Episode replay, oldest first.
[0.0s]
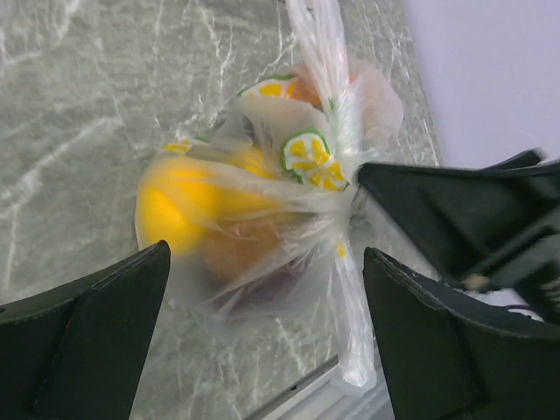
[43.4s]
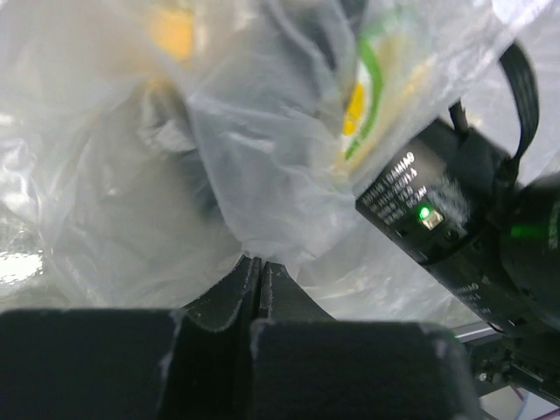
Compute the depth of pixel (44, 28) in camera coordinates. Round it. Roughly 19 centimeters.
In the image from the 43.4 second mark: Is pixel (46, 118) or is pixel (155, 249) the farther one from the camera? Pixel (155, 249) is deeper.
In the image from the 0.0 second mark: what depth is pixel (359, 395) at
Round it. It's 45 centimeters away.
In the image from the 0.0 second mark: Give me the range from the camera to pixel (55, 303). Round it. Depth: 8 centimeters.
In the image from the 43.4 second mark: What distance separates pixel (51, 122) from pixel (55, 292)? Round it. roughly 10 centimeters
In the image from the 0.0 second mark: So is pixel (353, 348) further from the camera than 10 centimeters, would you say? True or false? True.
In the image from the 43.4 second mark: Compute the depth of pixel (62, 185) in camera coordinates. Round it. It's about 20 centimeters away.
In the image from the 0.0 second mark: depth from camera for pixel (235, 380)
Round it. Maybe 34 centimeters.
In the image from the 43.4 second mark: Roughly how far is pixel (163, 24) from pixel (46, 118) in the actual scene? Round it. roughly 9 centimeters
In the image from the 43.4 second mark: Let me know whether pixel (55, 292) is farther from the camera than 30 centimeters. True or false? False.
